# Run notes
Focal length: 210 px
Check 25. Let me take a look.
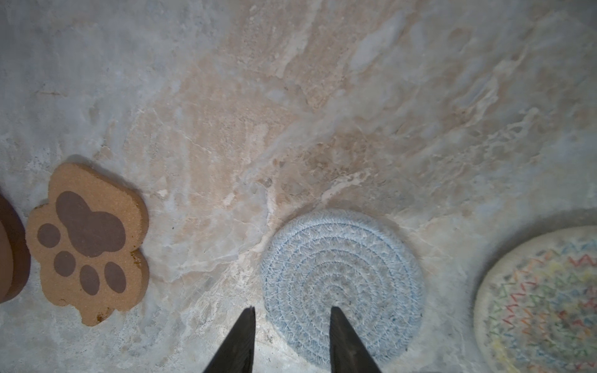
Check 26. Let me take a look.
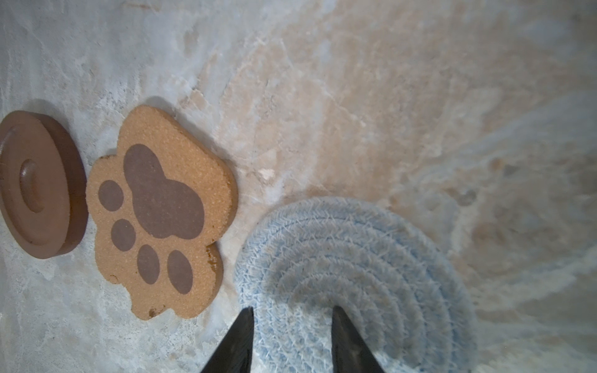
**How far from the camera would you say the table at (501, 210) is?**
Roughly 8.0 cm.

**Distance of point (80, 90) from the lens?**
Roughly 16.1 cm from the viewpoint.

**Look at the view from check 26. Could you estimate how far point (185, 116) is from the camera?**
12.9 cm, roughly.

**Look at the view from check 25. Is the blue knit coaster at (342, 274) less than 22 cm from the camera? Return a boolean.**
True

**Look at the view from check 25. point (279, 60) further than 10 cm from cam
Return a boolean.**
True

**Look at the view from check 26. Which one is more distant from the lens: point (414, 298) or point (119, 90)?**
Point (119, 90) is the farther one.

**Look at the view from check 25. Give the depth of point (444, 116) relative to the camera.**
The depth is 12.9 cm.

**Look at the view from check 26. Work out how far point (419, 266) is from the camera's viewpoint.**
It's 8.9 cm away.

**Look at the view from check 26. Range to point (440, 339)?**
Approximately 8.8 cm.

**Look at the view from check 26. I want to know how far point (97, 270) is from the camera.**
About 17.6 cm from the camera.

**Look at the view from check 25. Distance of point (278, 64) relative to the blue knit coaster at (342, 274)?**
I'd say 14.3 cm.

